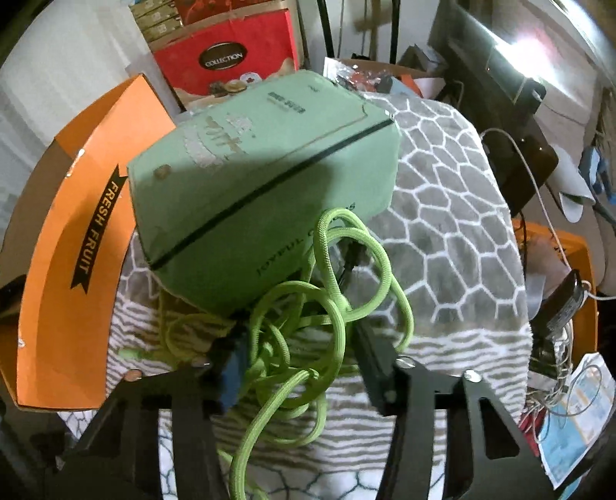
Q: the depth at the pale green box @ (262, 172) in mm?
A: Depth: 80 mm.
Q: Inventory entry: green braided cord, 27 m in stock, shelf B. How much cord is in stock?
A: There are 27 m of green braided cord in stock.
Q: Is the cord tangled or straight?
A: Tangled
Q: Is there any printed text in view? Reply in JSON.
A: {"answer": "yes"}
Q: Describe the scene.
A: A dark two-fingered gripper reaches over a surface covered with a grey and white patterned cloth, where a tangled lime-green cord lies in front of a pale green box. An orange box stands on the left and a red package is behind. On the right, an orange container holds cables and other clutter.
